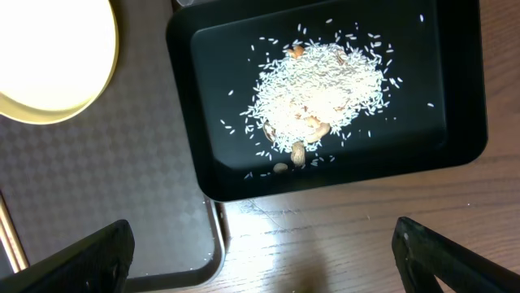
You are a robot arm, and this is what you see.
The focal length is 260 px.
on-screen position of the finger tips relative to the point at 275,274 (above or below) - above
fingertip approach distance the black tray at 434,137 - 0.183 m
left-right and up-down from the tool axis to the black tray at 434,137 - 0.184 m to the right, 0.036 m down
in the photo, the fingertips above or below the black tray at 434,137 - below
